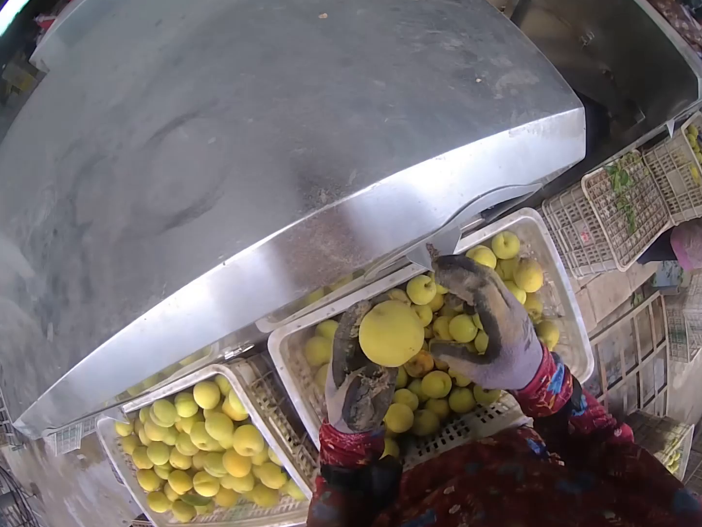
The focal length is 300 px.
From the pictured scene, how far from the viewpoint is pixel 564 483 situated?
7.21 inches

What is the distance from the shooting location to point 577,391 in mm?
249

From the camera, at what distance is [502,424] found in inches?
17.16

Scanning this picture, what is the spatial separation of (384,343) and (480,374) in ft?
0.31

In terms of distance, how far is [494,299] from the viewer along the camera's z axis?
230mm

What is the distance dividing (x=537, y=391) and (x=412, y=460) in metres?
0.34

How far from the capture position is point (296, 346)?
558mm

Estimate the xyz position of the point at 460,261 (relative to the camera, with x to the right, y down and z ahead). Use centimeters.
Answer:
(10.1, -0.2, 26.5)

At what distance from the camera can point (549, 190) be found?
3.597ft

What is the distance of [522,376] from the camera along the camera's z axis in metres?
0.24

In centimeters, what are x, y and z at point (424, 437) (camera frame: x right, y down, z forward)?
(14.9, 36.1, 53.3)

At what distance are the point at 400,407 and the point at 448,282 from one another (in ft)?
1.17

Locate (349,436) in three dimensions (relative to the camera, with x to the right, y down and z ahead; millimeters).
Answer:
(-4, 189, 289)

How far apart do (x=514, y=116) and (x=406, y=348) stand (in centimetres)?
21.2

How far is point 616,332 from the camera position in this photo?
1154 millimetres

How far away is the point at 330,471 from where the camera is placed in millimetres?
291
